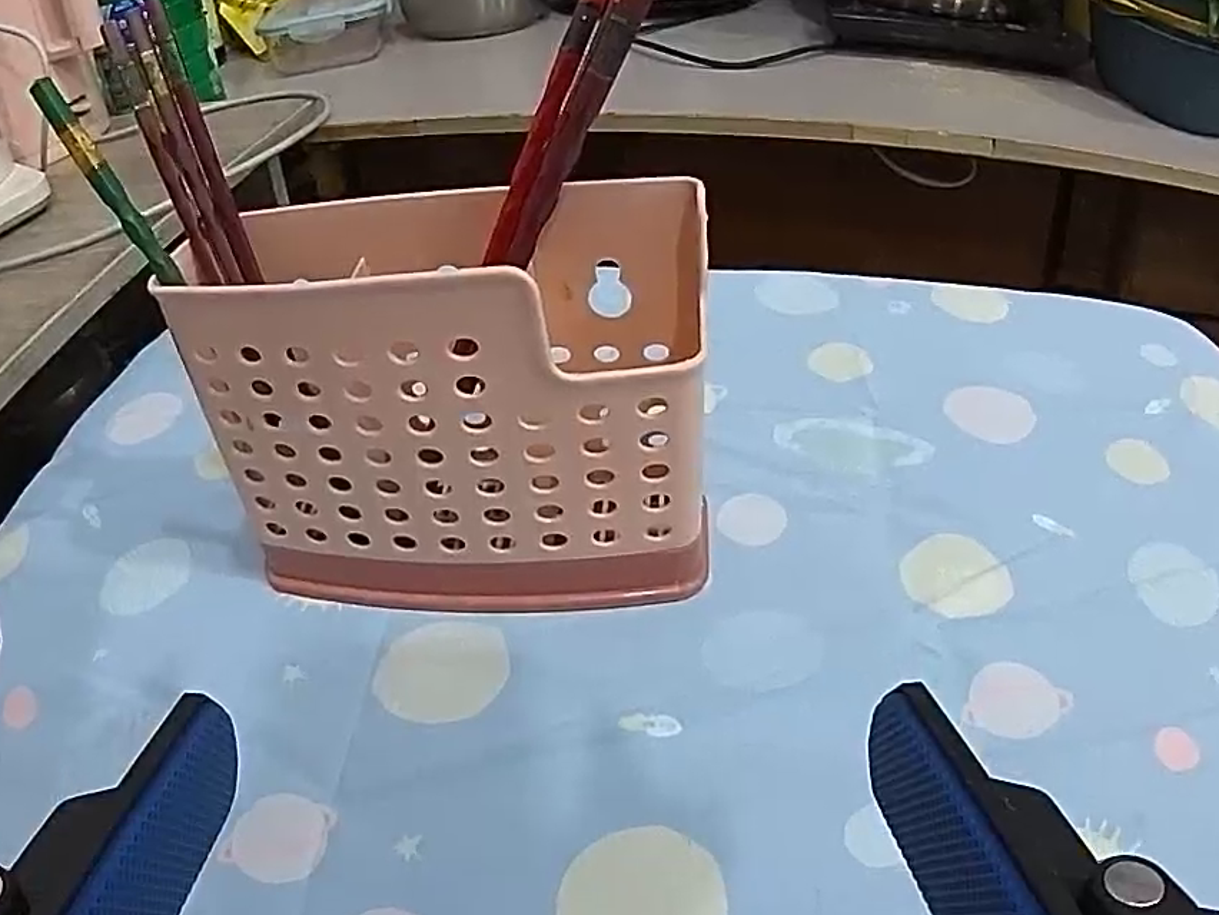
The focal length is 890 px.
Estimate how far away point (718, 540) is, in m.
0.358
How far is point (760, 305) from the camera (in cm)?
49.1
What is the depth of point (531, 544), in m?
0.324
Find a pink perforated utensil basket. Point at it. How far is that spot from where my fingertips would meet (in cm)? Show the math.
Where the fingertips would meet: pixel (564, 714), depth ~ 12.9 cm
Pink perforated utensil basket: pixel (435, 433), depth ~ 29.2 cm
Forward = object depth - fingertip depth = 29.2 - 12.9 = 16.3 cm
Right of the fingertips ~ -4.1 cm
Down from the fingertips ~ -4.8 cm
Straight-line distance = sqrt(forward**2 + right**2 + down**2) = sqrt(16.3**2 + (-4.1)**2 + (-4.8)**2) = 17.5 cm
